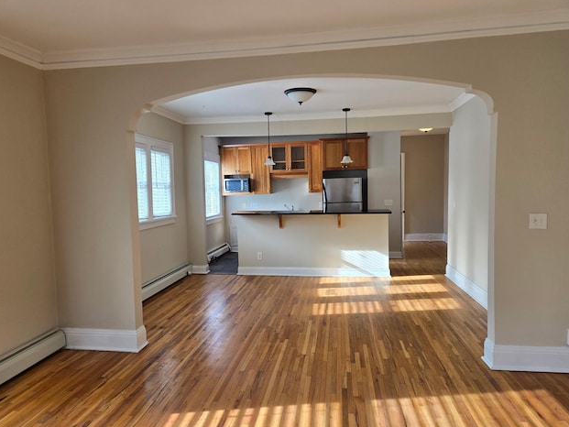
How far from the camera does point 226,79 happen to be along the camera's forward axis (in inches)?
116

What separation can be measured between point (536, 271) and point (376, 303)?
1947mm

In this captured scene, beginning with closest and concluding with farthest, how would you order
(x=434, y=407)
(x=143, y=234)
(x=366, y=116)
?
(x=434, y=407), (x=143, y=234), (x=366, y=116)

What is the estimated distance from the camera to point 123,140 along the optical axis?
3.13m

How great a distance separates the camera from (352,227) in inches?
228

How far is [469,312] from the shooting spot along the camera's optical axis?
13.2 ft

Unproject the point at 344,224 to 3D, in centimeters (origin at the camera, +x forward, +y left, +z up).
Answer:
(580, -97, -18)

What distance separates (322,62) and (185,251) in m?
4.15

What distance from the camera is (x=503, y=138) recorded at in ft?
8.91

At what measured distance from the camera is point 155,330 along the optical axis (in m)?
3.70

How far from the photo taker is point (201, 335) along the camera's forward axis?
11.5ft

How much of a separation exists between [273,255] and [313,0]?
4215 mm

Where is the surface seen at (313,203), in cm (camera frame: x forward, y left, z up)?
(788, -64, 21)

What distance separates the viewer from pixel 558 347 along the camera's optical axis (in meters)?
2.72

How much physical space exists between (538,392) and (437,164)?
7.42 metres

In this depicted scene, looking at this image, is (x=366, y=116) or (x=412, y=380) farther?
(x=366, y=116)

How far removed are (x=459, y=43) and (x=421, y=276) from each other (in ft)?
12.6

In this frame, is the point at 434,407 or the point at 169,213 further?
the point at 169,213

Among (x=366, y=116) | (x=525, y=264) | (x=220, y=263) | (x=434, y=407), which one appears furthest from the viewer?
(x=220, y=263)

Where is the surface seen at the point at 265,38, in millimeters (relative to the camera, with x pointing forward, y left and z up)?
(2811, 150, 1357)

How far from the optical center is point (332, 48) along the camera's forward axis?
9.16 feet

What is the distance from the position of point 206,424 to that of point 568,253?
9.16ft
